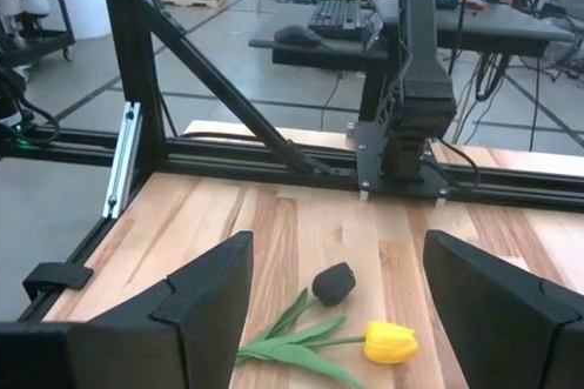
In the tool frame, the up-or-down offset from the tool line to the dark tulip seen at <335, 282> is 6.7 in down.
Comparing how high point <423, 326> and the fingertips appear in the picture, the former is lower.
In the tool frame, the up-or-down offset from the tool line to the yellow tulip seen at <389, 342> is 7.3 in down.
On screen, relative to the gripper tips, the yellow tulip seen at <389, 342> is lower.
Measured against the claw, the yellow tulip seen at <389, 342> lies right.
